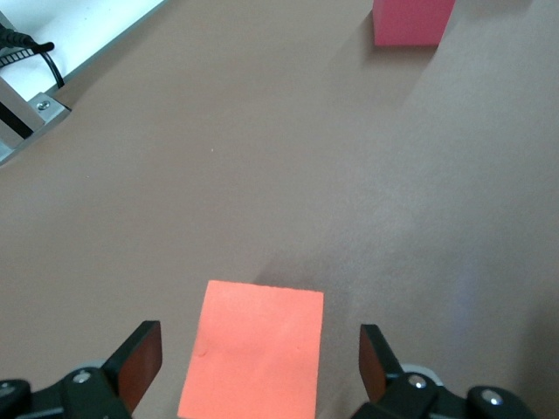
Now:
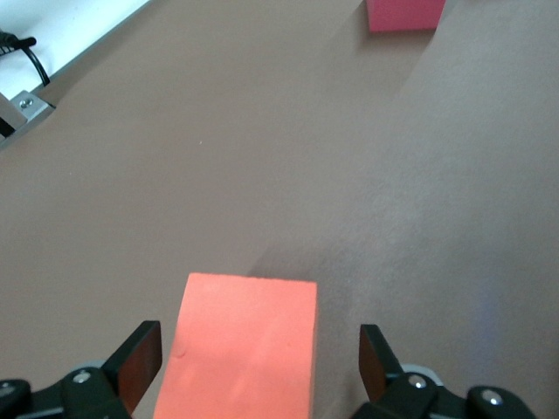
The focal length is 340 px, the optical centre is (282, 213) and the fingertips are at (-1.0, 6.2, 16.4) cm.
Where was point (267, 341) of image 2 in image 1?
[278, 343]
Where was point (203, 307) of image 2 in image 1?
[221, 312]
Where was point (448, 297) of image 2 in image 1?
[440, 304]
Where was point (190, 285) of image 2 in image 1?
[210, 292]
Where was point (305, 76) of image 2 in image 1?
[311, 88]
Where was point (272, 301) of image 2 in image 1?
[284, 308]
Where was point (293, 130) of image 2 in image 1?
[300, 141]
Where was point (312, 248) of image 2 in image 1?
[316, 255]
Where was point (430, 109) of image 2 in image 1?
[430, 124]
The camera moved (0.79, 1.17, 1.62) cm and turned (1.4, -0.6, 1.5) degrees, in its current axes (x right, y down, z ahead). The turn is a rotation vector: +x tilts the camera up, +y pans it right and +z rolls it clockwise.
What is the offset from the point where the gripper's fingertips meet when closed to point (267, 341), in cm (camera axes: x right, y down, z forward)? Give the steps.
Same point in image 1: (278, 343)
Lens distortion: small
Corrected for the turn = (278, 343) rotated by (-1.4, 0.6, -1.5) degrees = (285, 353)
Disparity in x = 285 - 267 = 18 px
Pixels from centre = 285 - 282 = 3 px
Depth = (focal length * move right - pixels from centre * move ahead) / disparity = (340 * 0.79 - 3 * 1.62) / 18 = (268.6 - 4.86) / 18 = 263.74 / 18 = 14.7 cm
Right of the camera = (x - centre x) * depth / focal length = (267 - 282) * 14.7 / 340 = -0.6 cm
Down from the camera = (y - centre y) * depth / focal length = (341 - 213) * 14.7 / 340 = 5.5 cm
From the fingertips = (right, down, depth) - fingertips = (-0.6, 5.5, 14.7) - (-1.0, 6.2, 16.4) = (0.4, -0.7, -1.7) cm
Would the fingertips close on that exact spot? yes
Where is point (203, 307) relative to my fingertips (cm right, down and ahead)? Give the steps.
Same point in image 1: (221, 312)
Lens distortion: small
Corrected for the turn = (221, 312) rotated by (-1.4, 0.6, -1.5) degrees = (227, 322)
Disparity in x = 227 - 203 = 24 px
Pixels from centre = 227 - 282 = -55 px
Depth = (focal length * move right - pixels from centre * move ahead) / disparity = (340 * 0.79 - (-55) * 1.62) / 24 = (268.6 - (-89.1)) / 24 = 357.7 / 24 = 14.9 cm
Right of the camera = (x - centre x) * depth / focal length = (203 - 282) * 14.9 / 340 = -3.5 cm
Down from the camera = (y - centre y) * depth / focal length = (307 - 213) * 14.9 / 340 = 4.1 cm
From the fingertips = (right, down, depth) - fingertips = (-3.5, 4.1, 14.9) - (-1.0, 6.2, 16.4) = (-2.5, -2.1, -1.5) cm
Would the fingertips close on that exact spot? no
